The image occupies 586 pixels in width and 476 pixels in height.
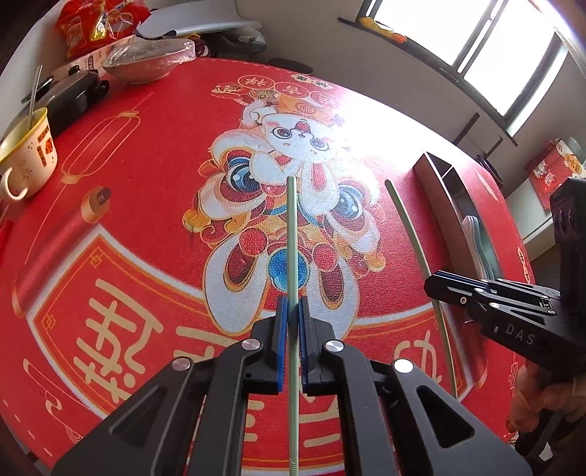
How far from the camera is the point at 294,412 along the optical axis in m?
0.100

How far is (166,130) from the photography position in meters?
0.232

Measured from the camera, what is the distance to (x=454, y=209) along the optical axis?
9.53 inches

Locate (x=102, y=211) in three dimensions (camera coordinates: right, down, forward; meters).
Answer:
(-0.183, -0.032, 0.160)

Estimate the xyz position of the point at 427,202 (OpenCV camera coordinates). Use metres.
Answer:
(0.207, -0.063, 0.295)

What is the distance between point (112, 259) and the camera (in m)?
0.145

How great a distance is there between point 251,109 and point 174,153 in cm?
14.9

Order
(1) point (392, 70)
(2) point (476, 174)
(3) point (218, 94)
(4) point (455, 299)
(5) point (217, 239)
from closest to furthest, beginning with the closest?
(4) point (455, 299) → (5) point (217, 239) → (3) point (218, 94) → (2) point (476, 174) → (1) point (392, 70)

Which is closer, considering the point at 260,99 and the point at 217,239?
the point at 217,239

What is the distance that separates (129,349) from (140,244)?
3.43 inches

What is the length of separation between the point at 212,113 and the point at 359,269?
0.281m

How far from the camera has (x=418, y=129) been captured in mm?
465

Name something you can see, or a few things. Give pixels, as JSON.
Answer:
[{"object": "bowl", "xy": [146, 62]}, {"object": "cream mug", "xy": [27, 154]}, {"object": "black case", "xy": [73, 98]}]

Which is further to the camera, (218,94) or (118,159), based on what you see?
(218,94)

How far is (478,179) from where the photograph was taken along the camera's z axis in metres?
0.461

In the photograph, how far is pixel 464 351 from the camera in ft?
0.613

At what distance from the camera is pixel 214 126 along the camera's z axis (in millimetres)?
254

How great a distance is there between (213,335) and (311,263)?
101mm
